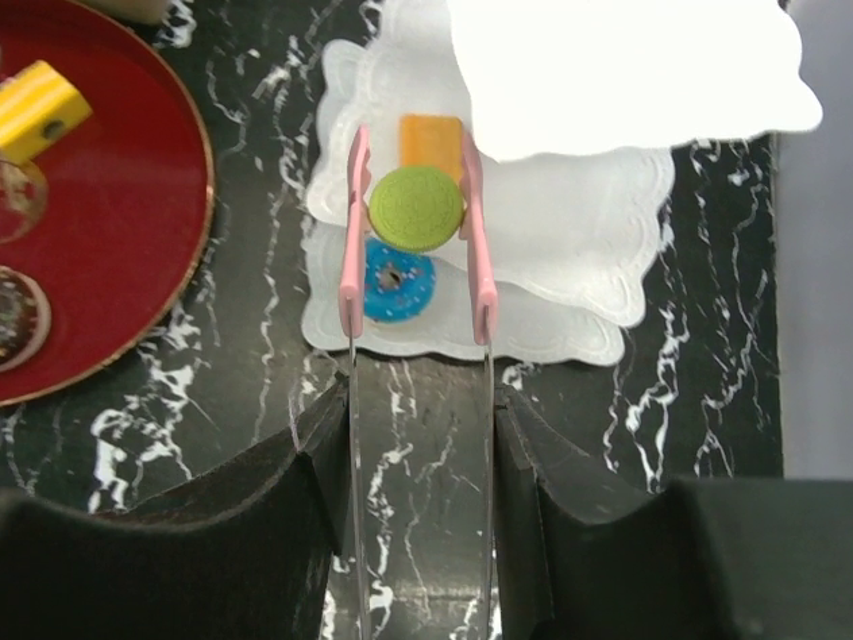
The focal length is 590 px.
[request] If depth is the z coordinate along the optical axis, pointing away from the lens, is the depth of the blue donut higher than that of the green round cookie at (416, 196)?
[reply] yes
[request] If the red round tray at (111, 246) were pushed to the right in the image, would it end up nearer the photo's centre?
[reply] yes
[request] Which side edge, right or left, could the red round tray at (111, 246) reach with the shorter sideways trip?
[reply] left
